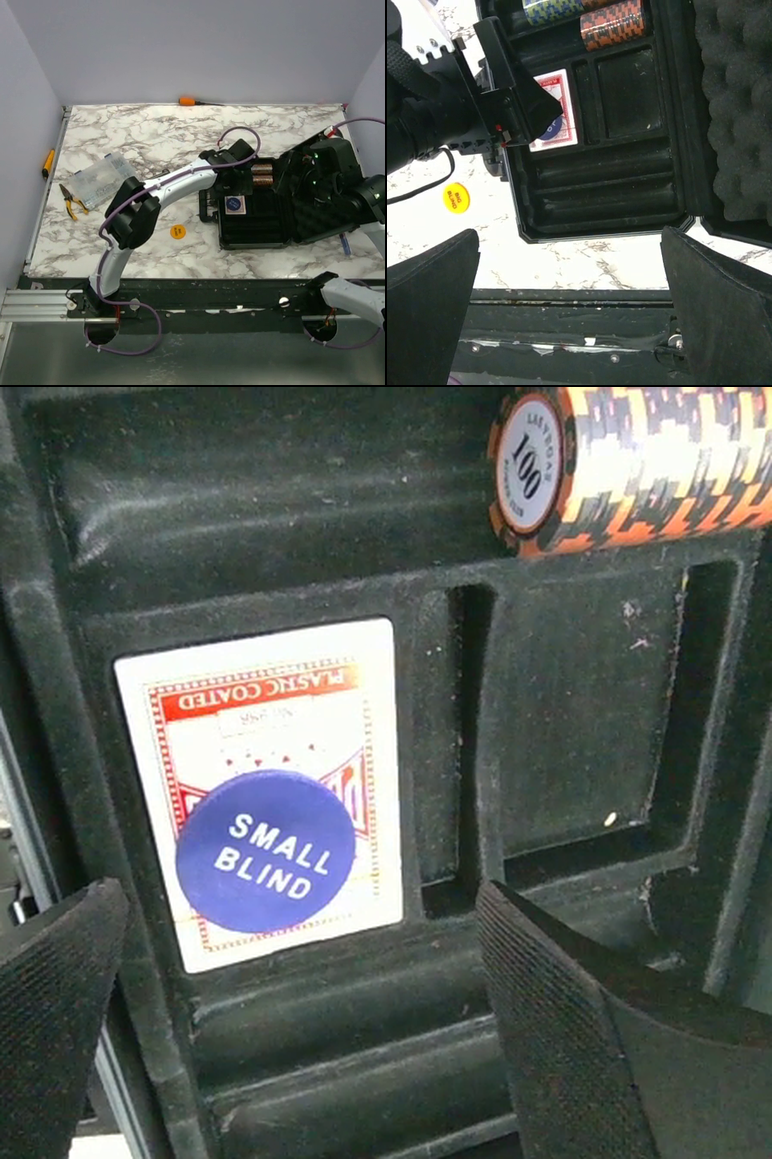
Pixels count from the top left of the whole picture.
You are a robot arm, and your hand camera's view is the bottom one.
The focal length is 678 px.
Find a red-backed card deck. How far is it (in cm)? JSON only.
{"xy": [225, 732], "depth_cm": 16.1}
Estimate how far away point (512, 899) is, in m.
0.129
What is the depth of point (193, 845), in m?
0.170
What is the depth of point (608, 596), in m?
0.195
